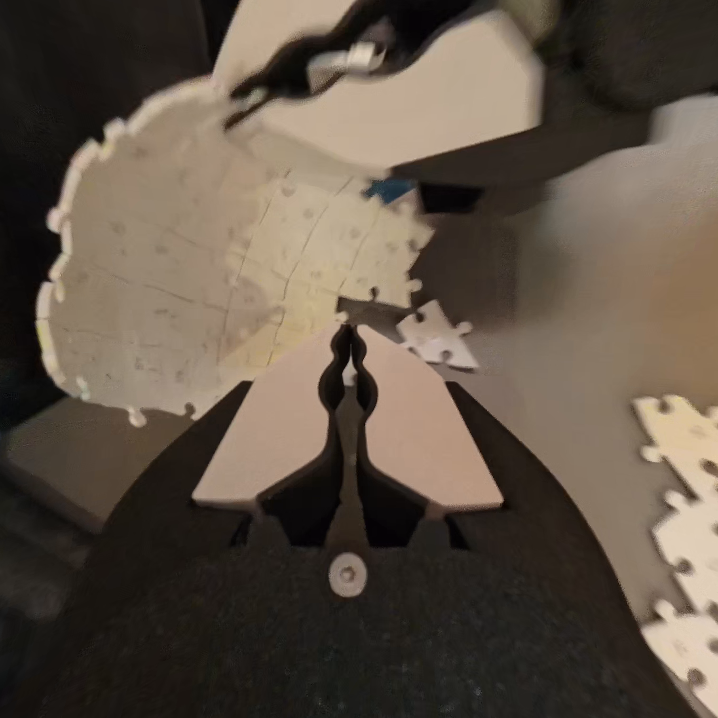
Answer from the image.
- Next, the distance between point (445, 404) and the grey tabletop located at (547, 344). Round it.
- About 0.09m
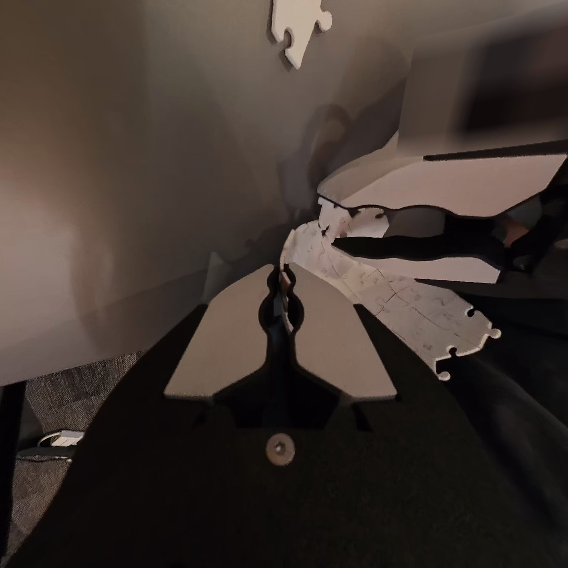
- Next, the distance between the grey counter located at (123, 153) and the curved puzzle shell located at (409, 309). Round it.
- About 0.19m
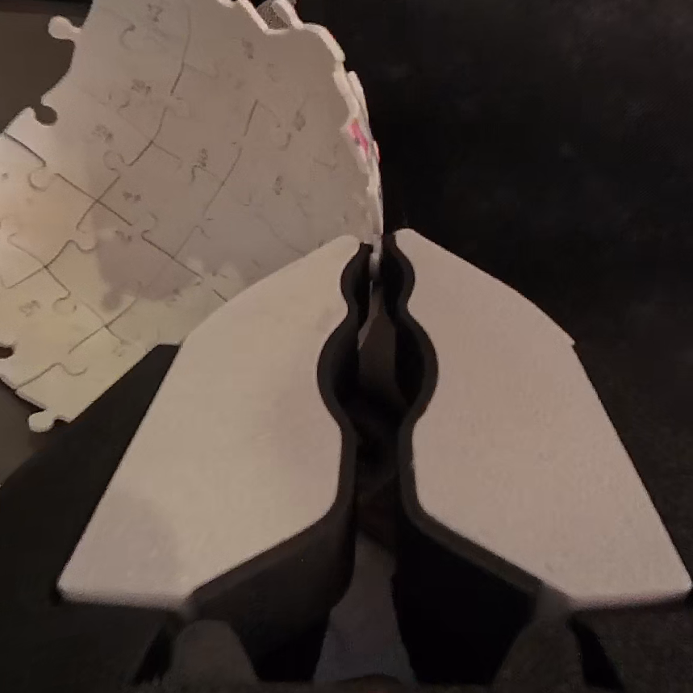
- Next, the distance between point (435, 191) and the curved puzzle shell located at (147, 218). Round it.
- About 0.11m
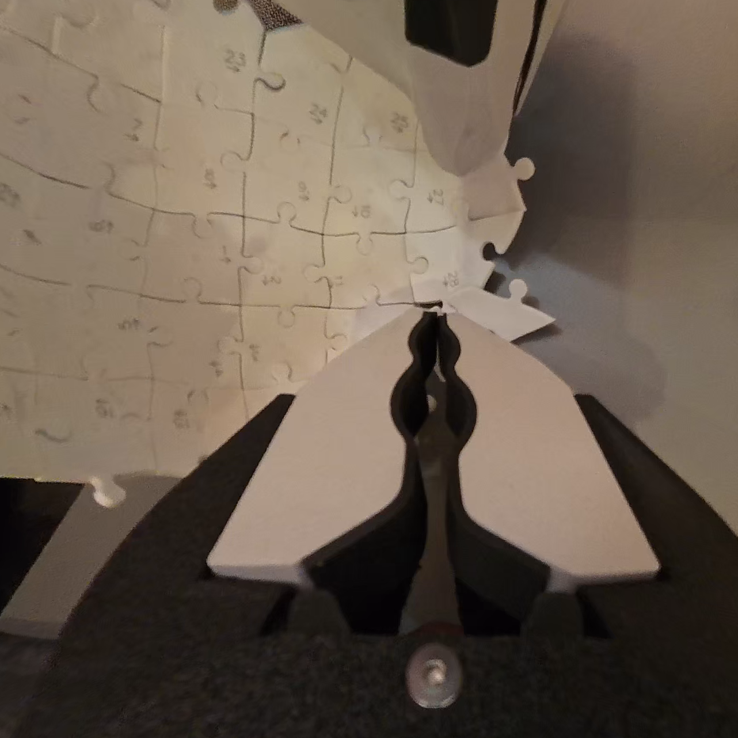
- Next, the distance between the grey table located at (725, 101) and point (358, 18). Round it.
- About 0.10m
